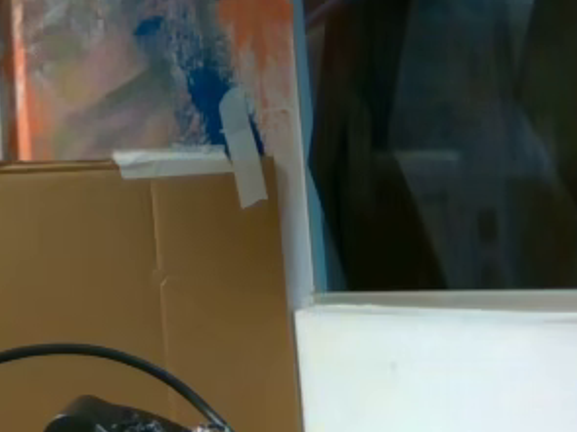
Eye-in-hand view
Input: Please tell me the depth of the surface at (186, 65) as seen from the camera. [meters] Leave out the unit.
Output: 1.037
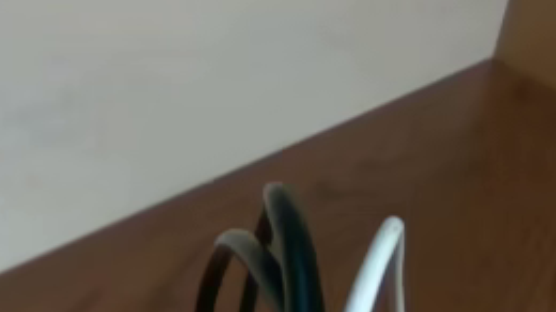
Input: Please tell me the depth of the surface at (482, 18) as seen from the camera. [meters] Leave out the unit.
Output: 0.974
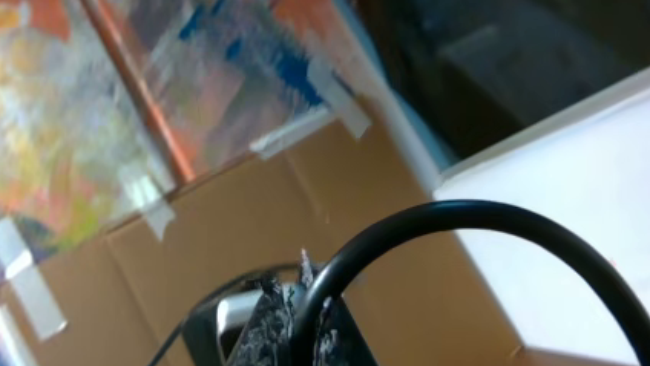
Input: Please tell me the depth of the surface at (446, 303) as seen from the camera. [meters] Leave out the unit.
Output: 1.016
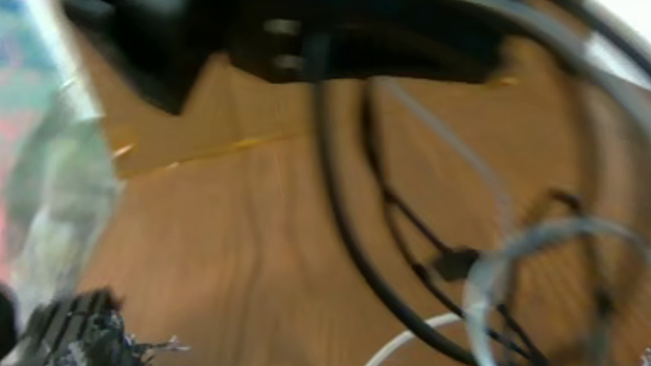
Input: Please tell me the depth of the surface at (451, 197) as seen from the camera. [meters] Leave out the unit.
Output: 0.628
